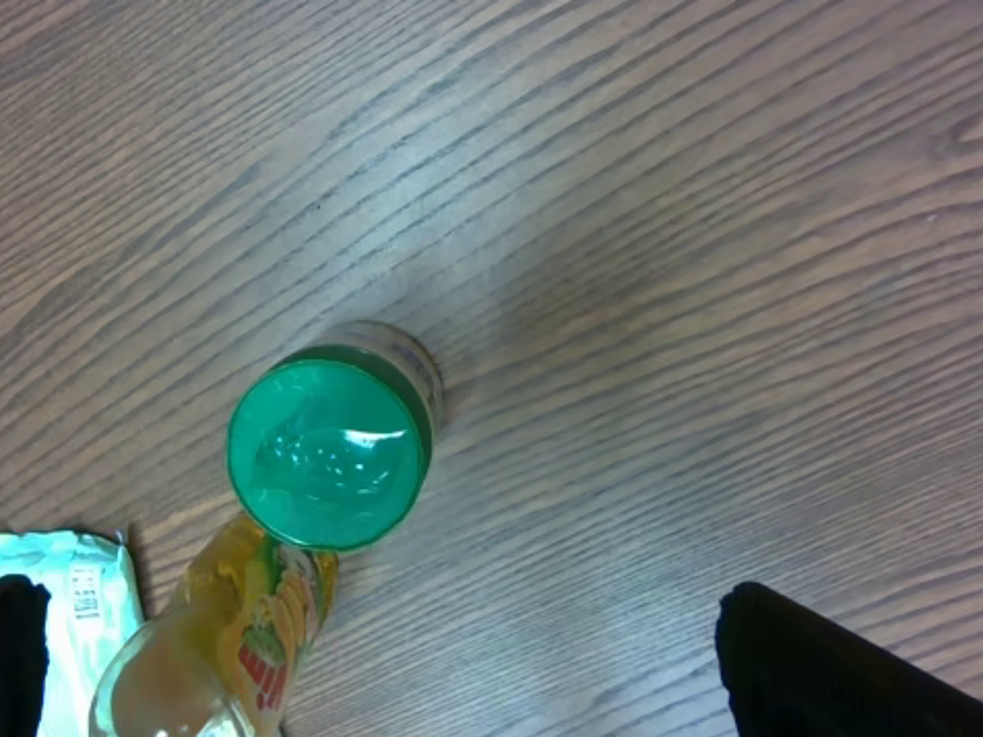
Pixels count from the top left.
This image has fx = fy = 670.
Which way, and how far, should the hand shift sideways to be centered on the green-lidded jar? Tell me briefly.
20 mm left, approximately.
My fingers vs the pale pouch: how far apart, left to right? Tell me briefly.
It's 148 mm left.
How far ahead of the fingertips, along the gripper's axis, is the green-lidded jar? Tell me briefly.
Approx. 112 mm.
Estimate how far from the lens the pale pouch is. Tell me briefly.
Roughly 308 mm.
